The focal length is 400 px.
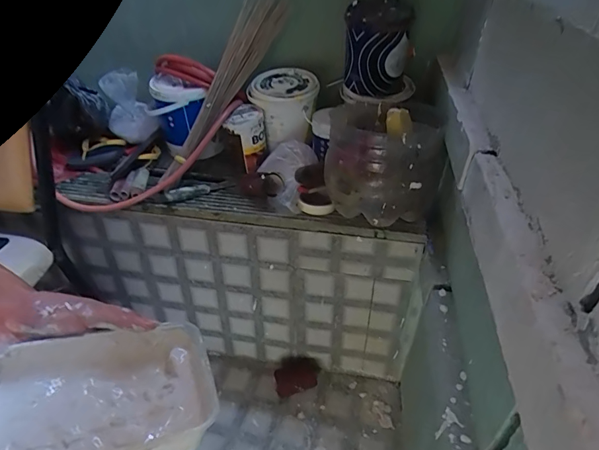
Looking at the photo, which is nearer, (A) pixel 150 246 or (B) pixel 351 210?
(B) pixel 351 210

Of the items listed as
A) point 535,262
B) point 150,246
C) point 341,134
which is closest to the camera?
point 535,262

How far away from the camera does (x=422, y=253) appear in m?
0.868

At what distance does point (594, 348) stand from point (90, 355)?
406 mm

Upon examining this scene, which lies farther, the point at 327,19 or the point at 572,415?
the point at 327,19

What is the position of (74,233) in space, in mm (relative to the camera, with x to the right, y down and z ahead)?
(-562, 22, 1009)

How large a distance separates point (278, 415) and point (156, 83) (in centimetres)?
92.1

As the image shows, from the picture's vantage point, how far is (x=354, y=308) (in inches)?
40.15

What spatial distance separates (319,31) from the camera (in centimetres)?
98.3

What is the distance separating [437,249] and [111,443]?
76.5 centimetres

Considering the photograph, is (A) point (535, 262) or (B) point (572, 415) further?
(A) point (535, 262)

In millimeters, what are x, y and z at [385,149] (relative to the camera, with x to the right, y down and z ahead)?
(156, -137, 735)

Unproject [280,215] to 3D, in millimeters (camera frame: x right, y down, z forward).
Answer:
(-42, -21, 903)

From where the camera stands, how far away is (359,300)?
0.999m

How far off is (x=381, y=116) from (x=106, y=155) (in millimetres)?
722

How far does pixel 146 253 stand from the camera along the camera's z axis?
1018 mm

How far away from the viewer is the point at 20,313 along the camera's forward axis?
33.2 cm

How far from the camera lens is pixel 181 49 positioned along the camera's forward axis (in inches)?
43.31

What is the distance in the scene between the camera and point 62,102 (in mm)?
1006

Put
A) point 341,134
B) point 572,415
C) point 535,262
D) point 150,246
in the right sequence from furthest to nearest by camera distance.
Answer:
point 150,246 > point 341,134 > point 535,262 > point 572,415

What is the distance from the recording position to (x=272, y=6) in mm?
954

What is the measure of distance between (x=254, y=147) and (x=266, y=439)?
29.45 inches

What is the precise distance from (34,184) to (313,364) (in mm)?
842
